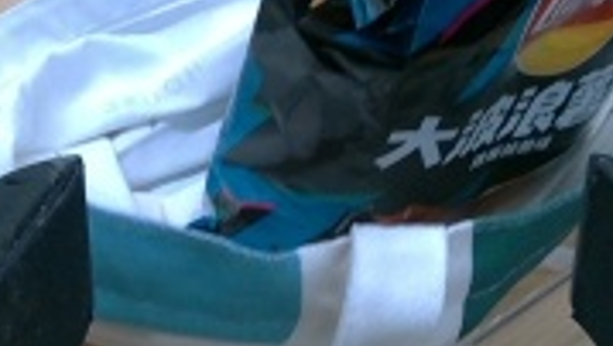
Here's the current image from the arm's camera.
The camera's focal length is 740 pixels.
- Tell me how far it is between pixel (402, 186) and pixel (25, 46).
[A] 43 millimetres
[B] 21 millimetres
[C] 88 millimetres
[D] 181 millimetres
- [D]
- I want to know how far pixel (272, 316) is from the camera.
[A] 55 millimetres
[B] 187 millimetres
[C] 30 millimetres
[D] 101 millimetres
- [B]
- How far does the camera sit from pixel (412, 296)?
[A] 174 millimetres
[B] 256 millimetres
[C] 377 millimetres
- [A]
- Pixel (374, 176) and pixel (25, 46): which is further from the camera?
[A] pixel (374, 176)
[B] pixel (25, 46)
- [B]
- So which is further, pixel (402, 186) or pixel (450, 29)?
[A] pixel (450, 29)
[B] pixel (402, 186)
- [B]
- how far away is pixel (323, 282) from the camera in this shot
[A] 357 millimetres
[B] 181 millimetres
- [B]
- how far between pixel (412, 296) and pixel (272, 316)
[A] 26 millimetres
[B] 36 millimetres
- [B]
